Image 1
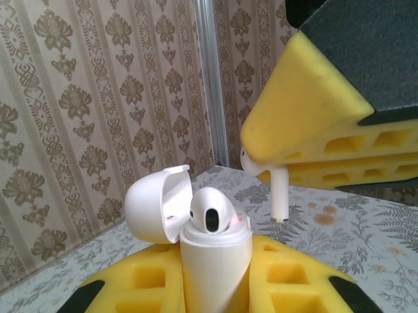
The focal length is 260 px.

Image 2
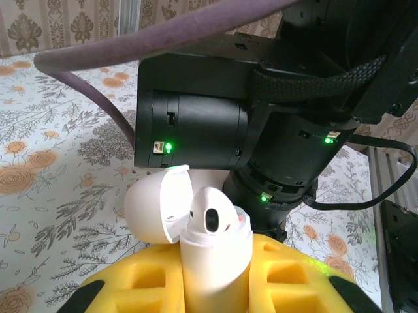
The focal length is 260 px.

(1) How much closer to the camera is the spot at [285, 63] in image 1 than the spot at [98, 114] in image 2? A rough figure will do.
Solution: 0.34 m
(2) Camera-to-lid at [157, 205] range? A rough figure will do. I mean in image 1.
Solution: approximately 0.07 m
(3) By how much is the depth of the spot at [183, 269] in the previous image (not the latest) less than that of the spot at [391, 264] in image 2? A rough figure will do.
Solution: 0.26 m
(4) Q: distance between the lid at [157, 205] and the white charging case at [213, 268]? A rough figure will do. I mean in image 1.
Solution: approximately 0.02 m
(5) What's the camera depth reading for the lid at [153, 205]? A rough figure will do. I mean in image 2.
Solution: approximately 0.07 m
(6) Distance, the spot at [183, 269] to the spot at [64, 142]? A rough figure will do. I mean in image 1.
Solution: approximately 0.55 m
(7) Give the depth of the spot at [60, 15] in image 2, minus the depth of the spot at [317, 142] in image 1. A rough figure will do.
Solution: 0.49 m
